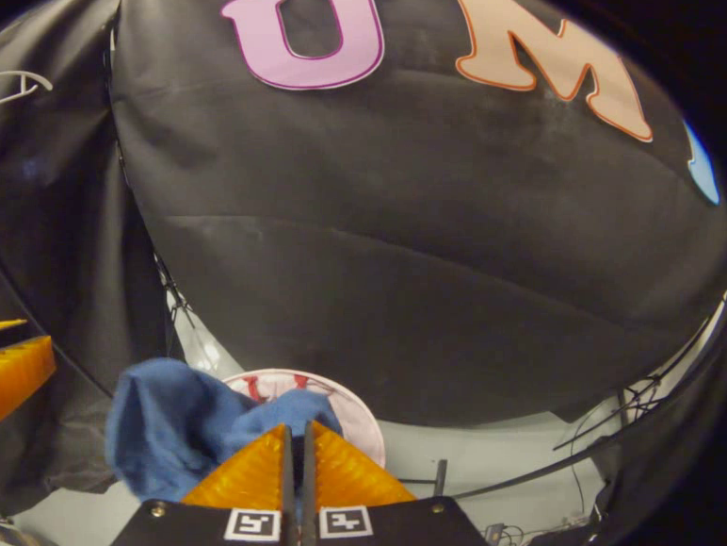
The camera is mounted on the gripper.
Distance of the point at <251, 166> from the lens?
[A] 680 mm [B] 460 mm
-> [B]
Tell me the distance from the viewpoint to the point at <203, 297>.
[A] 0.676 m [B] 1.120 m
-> [A]
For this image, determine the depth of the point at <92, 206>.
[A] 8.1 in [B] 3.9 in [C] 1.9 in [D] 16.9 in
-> [D]
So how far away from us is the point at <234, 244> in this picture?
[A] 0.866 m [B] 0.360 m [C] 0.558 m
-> [C]
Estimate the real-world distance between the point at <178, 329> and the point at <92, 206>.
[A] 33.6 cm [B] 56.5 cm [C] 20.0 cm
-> [B]
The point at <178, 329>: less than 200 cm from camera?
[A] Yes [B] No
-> [A]
